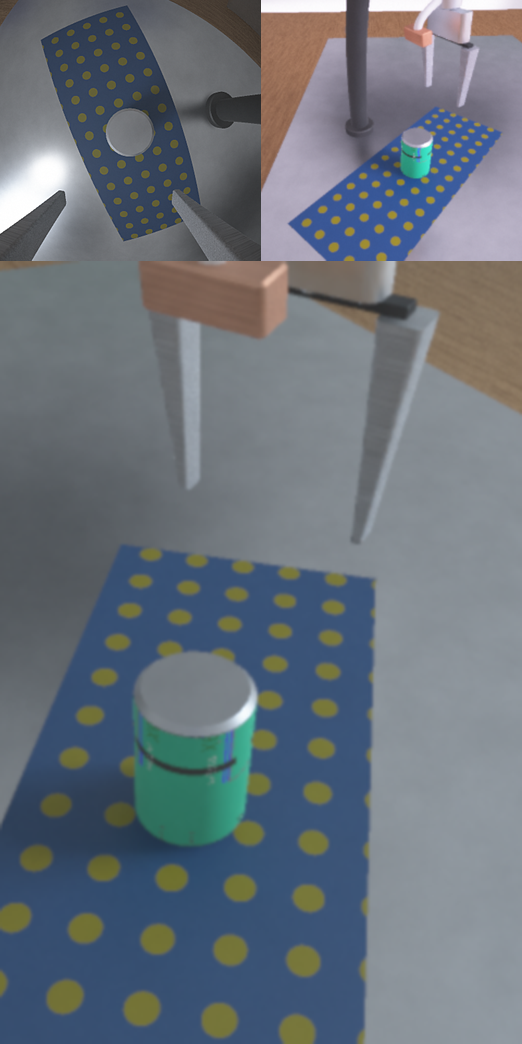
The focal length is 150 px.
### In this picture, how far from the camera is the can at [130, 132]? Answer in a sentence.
That's 0.230 m.

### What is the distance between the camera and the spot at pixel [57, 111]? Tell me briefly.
About 0.329 m.

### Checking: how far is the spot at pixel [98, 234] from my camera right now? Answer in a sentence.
I'd estimate 0.359 m.

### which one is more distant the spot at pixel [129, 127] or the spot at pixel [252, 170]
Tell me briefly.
Looks like the spot at pixel [252, 170].

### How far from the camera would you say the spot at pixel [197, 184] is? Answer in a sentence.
I'd say 0.361 m.

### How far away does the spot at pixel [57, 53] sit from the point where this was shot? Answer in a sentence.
I'd estimate 0.316 m.

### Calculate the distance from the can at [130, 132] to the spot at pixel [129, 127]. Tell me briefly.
Straight line: 0.007 m.

